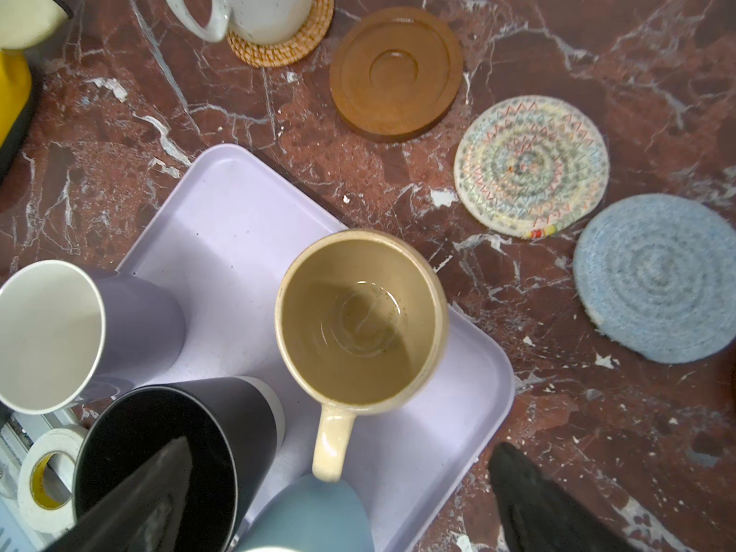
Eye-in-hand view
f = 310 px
Q1. From the camera's view, is it false that the white mug at (x=265, y=21) is to the left of the gripper?
A1. no

Q2. Which of the white mug at (x=265, y=21) or the rounded beige ceramic mug at (x=360, y=301) has the larger y coordinate if y increases downward in the image?
A2. the rounded beige ceramic mug

